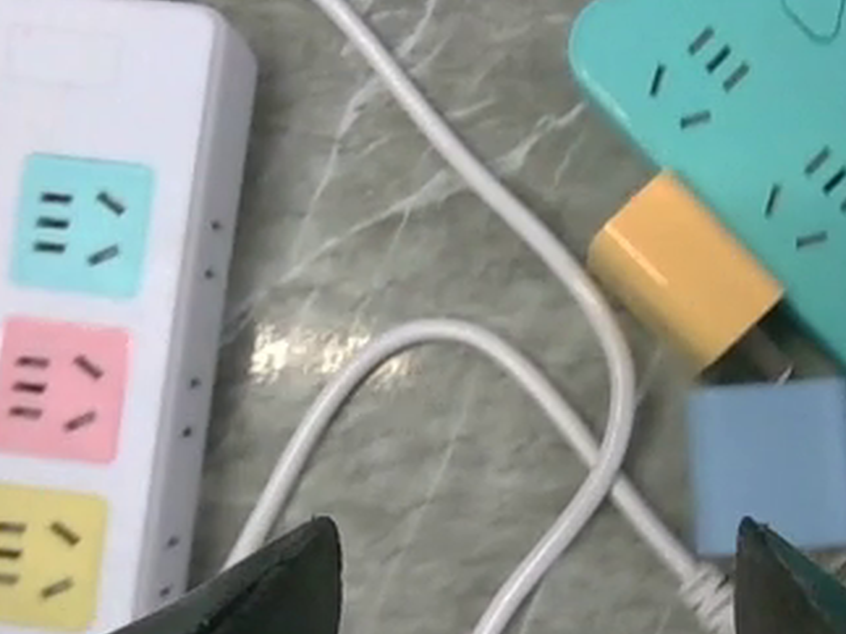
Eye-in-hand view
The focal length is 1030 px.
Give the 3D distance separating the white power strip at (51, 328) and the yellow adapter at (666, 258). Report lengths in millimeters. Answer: 154 millimeters
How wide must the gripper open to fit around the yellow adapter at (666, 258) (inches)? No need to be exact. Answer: 1 inch
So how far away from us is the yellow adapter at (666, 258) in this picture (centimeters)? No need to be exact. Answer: 25 centimeters
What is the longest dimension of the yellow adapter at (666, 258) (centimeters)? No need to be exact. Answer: 4 centimeters
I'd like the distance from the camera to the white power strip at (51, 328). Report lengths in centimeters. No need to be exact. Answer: 26 centimeters
